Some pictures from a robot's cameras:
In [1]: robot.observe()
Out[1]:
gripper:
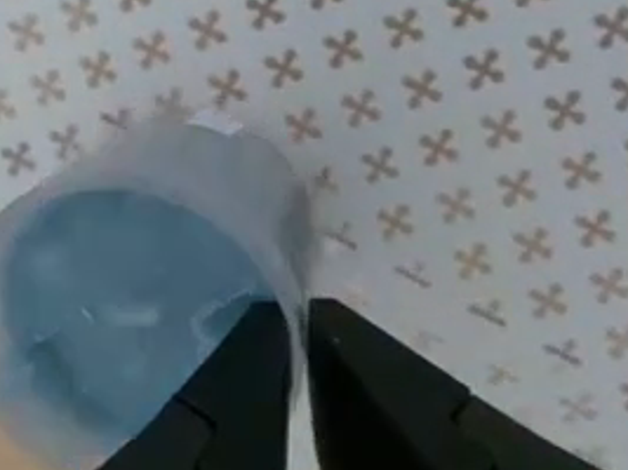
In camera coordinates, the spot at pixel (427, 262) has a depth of 145 millimetres.
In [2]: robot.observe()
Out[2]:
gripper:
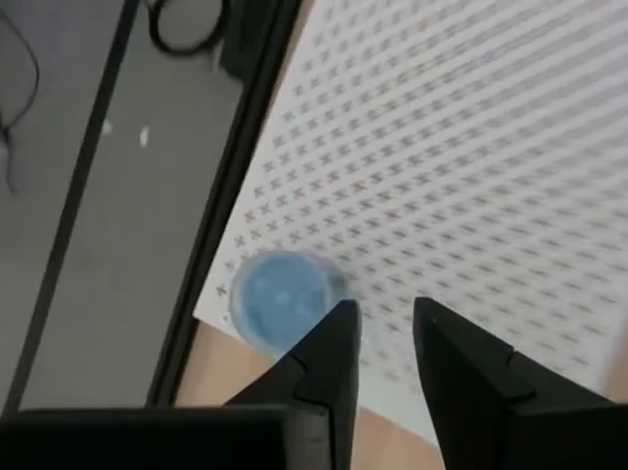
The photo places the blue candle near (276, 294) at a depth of 205 millimetres.
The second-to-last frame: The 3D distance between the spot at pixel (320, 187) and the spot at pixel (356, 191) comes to 6 millimetres.
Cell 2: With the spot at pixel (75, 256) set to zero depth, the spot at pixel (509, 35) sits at -1304 millimetres.
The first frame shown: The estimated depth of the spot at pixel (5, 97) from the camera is 139 millimetres.
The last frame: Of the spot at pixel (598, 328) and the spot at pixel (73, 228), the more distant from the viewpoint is the spot at pixel (73, 228).
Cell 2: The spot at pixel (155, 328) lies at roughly 1369 millimetres from the camera.
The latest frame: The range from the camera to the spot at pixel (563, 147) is 199 millimetres.
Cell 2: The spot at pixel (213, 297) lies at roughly 261 millimetres from the camera.
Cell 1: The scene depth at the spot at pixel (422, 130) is 138 millimetres.
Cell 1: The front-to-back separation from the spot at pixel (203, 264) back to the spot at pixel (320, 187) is 24 millimetres.
